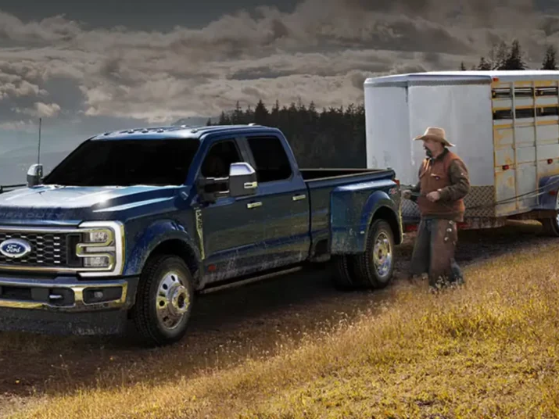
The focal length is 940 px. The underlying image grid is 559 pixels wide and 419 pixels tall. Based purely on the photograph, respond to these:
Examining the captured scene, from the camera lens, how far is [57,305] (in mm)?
9064

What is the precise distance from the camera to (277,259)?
11317mm

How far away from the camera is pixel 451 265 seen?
39.6ft

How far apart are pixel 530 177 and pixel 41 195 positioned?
36.2 ft

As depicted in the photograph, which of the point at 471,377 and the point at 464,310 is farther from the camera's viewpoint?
the point at 464,310

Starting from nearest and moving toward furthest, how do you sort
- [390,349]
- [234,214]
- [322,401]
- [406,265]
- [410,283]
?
[322,401], [390,349], [234,214], [410,283], [406,265]

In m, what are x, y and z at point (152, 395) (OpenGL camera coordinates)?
(-1.02, -1.49, -7.50)

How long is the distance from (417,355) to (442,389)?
1.04 m

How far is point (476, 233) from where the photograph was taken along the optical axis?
2008 cm

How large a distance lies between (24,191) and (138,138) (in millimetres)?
1492

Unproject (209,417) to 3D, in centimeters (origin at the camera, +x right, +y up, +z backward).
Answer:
(-49, -145, -652)

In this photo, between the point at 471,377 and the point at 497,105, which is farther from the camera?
the point at 497,105

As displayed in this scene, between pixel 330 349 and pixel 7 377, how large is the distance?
3.17 m

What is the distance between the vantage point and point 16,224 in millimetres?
9199

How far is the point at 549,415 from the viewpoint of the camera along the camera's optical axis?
19.0 feet

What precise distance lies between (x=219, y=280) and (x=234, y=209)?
0.82 meters

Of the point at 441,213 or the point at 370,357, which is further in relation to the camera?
the point at 441,213

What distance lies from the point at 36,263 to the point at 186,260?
1.68 m

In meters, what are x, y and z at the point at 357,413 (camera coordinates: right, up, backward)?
(0.51, -1.34, -6.20)

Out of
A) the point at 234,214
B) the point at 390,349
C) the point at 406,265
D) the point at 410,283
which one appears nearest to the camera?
the point at 390,349

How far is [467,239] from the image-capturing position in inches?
756

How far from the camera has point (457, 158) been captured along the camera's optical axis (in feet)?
39.2

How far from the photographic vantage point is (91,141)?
11.3 meters
